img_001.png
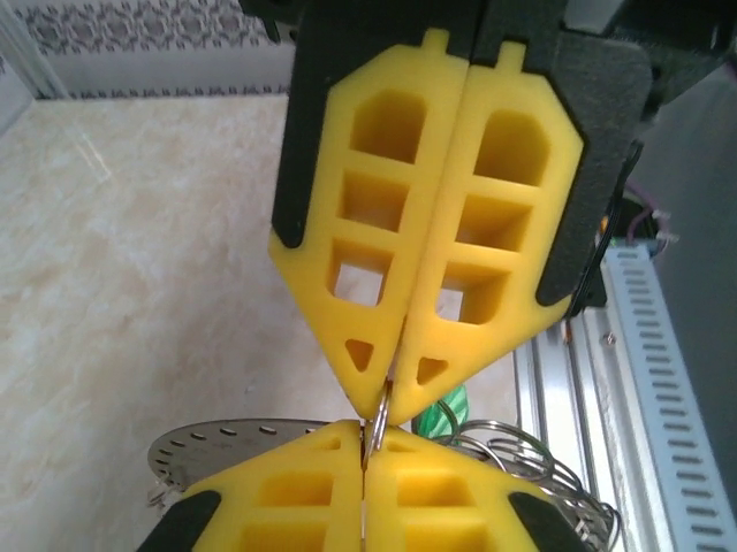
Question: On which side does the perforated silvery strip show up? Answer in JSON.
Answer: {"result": "right"}

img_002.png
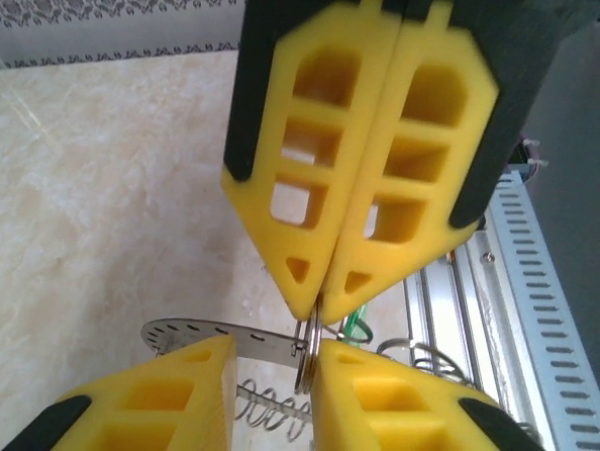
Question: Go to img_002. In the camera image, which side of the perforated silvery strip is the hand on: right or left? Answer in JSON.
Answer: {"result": "left"}

